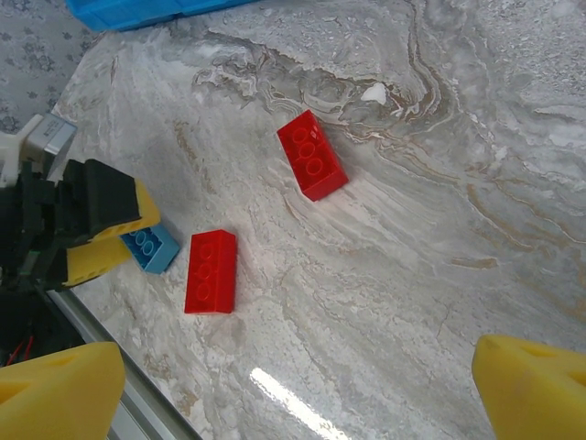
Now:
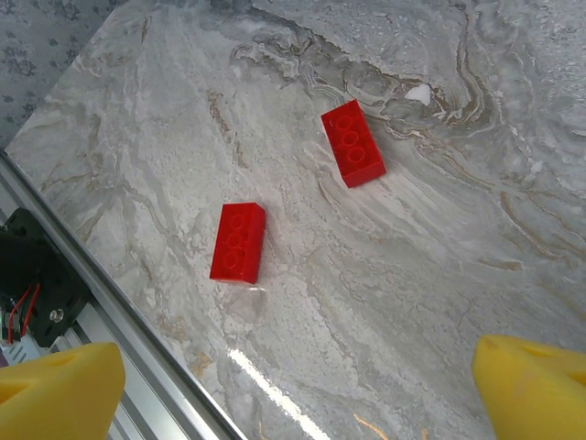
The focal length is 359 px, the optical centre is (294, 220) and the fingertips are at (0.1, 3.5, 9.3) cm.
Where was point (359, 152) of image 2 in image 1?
[317, 163]
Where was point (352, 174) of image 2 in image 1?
[311, 187]
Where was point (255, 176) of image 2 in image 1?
[223, 201]
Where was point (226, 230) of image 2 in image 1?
[197, 261]
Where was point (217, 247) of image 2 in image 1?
[189, 279]
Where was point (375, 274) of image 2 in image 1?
[349, 289]
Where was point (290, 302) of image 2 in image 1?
[268, 328]
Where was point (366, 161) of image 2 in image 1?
[324, 172]
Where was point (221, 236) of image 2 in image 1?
[192, 268]
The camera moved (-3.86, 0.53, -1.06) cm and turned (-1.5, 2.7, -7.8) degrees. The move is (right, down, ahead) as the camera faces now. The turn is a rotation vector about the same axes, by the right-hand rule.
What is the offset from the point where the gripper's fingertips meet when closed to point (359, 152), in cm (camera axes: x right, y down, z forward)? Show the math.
Same point in image 1: (317, 163)
Lens distortion: small
Corrected for the turn = (317, 163) rotated by (1.5, -2.7, 7.8) degrees = (308, 156)
Shift in x = 308 - 359 = -51 px
Pixels from centre = 308 - 294 = 14 px
Depth = (focal length · move right - pixels from centre · move ahead) / shift = (359 · (-3.86) - 14 · (-1.06)) / (-51) = (-1385.74 - (-14.84)) / (-51) = -1370.9 / (-51) = 26.9 cm
Right of the camera = (x - centre x) · depth / focal length = (359 - 294) · 26.9 / 359 = 4.9 cm
Down from the camera = (y - centre y) · depth / focal length = (152 - 220) · 26.9 / 359 = -5.1 cm
Offset = (right, down, depth) - fingertips = (4.9, -5.1, 26.9) - (0.1, 3.5, 9.3) = (4.8, -8.6, 17.6) cm
Between the fingers? no
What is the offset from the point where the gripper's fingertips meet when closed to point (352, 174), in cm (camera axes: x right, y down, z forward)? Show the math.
Same point in image 1: (311, 187)
Lens distortion: small
Corrected for the turn = (311, 187) rotated by (1.5, -2.7, 7.8) degrees = (299, 179)
Shift in x = 299 - 352 = -53 px
Pixels from centre = 299 - 294 = 5 px
Depth = (focal length · move right - pixels from centre · move ahead) / shift = (359 · (-3.86) - 5 · (-1.06)) / (-53) = (-1385.74 - (-5.3)) / (-53) = -1380.44 / (-53) = 26.0 cm
Right of the camera = (x - centre x) · depth / focal length = (352 - 294) · 26.0 / 359 = 4.2 cm
Down from the camera = (y - centre y) · depth / focal length = (174 - 220) · 26.0 / 359 = -3.3 cm
Offset = (right, down, depth) - fingertips = (4.2, -3.3, 26.0) - (0.1, 3.5, 9.3) = (4.1, -6.8, 16.7) cm
Between the fingers? no
